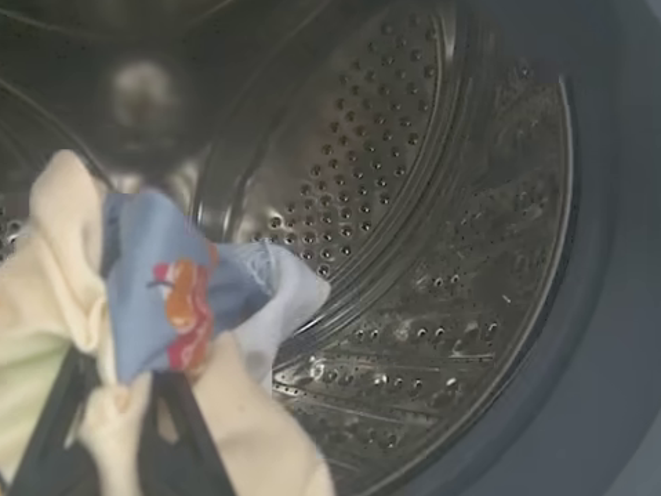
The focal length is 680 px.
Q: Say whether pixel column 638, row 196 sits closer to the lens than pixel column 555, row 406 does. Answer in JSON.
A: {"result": true}
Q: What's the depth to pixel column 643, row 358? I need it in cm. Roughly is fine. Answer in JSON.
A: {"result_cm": 23}
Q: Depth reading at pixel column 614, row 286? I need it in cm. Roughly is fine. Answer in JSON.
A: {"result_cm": 24}
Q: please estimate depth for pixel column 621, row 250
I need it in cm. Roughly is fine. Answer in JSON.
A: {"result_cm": 23}
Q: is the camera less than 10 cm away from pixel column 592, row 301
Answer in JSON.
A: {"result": false}
